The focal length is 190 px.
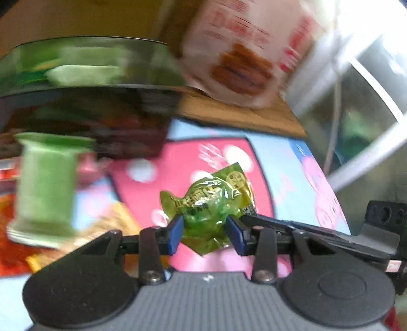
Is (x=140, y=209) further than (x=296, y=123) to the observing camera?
No

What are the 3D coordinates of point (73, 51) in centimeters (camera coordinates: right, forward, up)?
(-16.2, 14.6, 14.7)

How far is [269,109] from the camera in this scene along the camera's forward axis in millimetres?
365

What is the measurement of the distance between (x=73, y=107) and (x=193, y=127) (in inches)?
6.27

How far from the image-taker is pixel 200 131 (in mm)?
242

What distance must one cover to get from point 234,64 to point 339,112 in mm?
362

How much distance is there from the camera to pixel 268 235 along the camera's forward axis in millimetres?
90

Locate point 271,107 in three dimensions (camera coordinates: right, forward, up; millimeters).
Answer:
(138, 378, 145)

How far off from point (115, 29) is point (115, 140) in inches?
8.50

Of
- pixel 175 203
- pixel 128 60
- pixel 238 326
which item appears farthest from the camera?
pixel 128 60

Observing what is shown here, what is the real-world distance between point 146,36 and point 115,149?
9.04 inches

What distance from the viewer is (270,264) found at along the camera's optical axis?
0.212ft

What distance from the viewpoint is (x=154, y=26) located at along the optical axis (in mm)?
231

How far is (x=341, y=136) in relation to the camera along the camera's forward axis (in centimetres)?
41.8

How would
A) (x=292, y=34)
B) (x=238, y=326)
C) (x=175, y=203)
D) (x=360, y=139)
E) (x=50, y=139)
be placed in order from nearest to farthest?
(x=238, y=326), (x=50, y=139), (x=175, y=203), (x=292, y=34), (x=360, y=139)

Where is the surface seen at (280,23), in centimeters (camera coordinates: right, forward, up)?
(11.2, 20.7, 23.3)

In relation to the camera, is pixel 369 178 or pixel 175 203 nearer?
pixel 175 203

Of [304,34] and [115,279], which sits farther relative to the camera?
[304,34]

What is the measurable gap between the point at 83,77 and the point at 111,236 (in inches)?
6.89

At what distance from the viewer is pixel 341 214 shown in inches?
12.31

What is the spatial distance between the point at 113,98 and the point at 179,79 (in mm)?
60

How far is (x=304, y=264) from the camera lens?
6.1 cm

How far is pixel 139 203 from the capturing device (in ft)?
0.52
